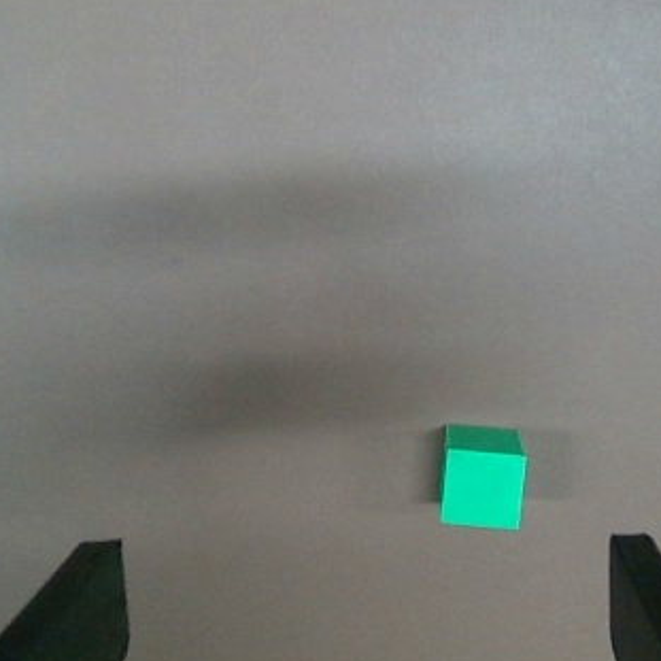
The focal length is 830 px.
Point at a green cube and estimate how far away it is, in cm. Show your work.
Location: (485, 479)
Opposite edges: (479, 528), (488, 427)
Size in the image = √((488 − 479)² + (528 − 427)²) = 101 px
Real size ≈ 4.6 cm
Distance = focal length × real size / size in the image = 830 × 4.6 / 101 = 37.8 cm
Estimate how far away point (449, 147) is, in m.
0.375
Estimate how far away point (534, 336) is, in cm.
38.7
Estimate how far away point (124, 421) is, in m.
0.396
